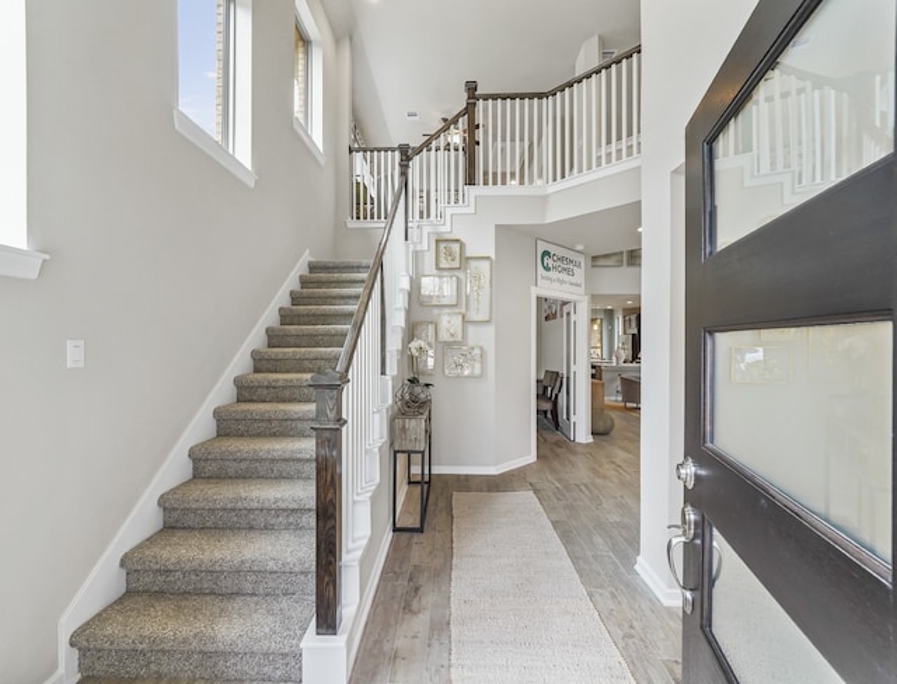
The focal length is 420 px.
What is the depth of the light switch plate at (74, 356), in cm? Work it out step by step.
Edge pixels: (75, 339), (75, 368)
Actual size ~ 11.8 cm
Apparent size = 368 - 339 = 29 px
Distance = focal length * actual size / apparent size = 420 * 11.8 / 29 = 170.9 cm
